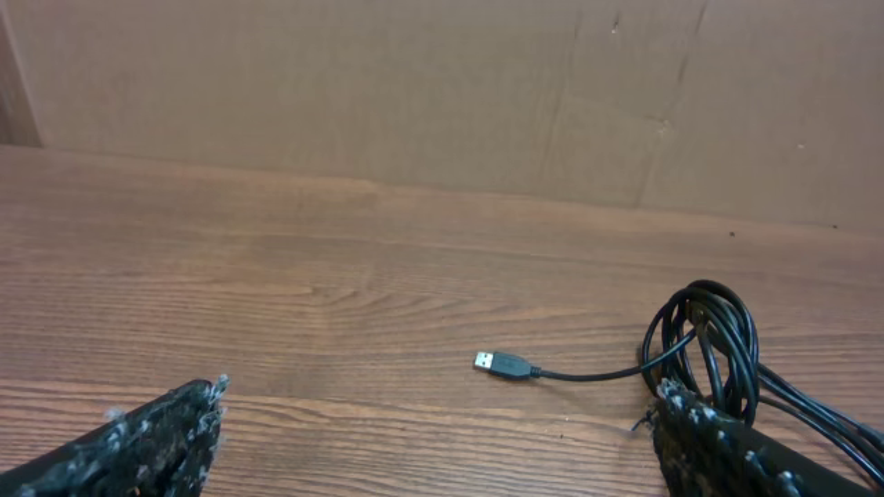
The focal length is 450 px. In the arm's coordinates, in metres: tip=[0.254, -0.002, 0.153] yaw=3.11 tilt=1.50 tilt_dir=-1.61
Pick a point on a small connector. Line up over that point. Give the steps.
Small connector: at (507, 366)
Spot straight below the gripper: below the picture
Gap right in the picture: about 0.066 m
Gap up in the picture: about 0.176 m
Picture right, in the arm's axes = (cos(yaw), sin(yaw)) = (cos(3.11), sin(3.11)) = (-1.000, 0.032)
Picture up, in the arm's axes = (-sin(yaw), cos(yaw)) = (-0.032, -1.000)
Move = gap right * picture right + gap up * picture up = 0.066 * (-1.000, 0.032) + 0.176 * (-0.032, -1.000) = (-0.072, -0.174) m
Target = tip + move = (0.254, -0.002) + (-0.072, -0.174) = (0.182, -0.176) m
Length of the move = sqrt((-0.072)^2 + (-0.174)^2) = 0.188 m
Lined up already (within 0.02 m)? 0.188 >= 0.02, so no
